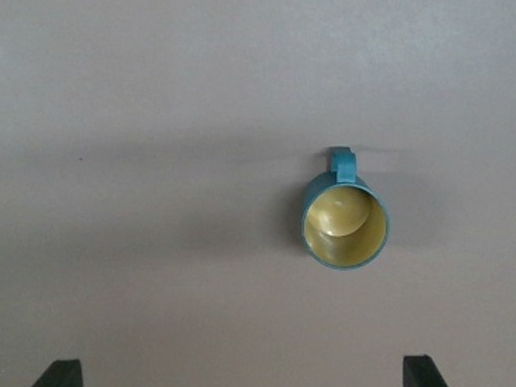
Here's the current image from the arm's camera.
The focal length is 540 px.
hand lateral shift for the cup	right: 8.4 cm
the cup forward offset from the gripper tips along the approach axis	43.0 cm
